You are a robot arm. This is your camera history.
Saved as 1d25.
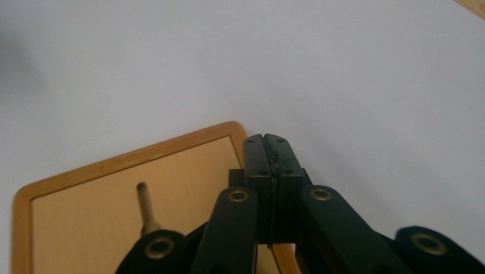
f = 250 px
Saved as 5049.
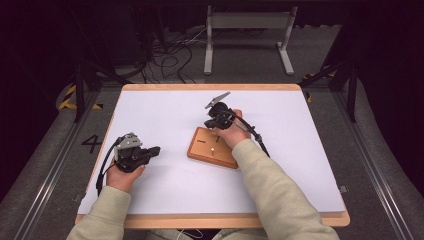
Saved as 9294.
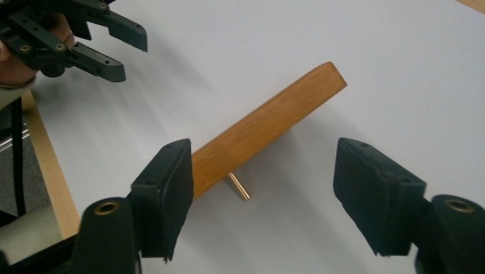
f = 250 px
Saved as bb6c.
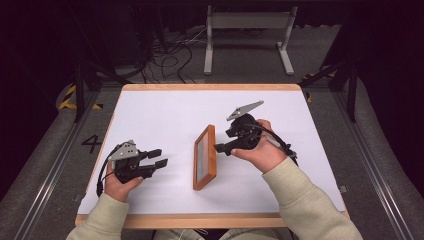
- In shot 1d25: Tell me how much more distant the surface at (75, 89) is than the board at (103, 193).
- 0.045m.
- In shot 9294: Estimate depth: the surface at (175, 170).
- 0.076m.
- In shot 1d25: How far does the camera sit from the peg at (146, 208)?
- 0.116m.
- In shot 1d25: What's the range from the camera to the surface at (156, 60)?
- 0.184m.
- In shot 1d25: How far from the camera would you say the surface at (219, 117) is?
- 0.165m.
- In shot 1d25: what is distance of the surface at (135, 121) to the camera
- 0.165m.
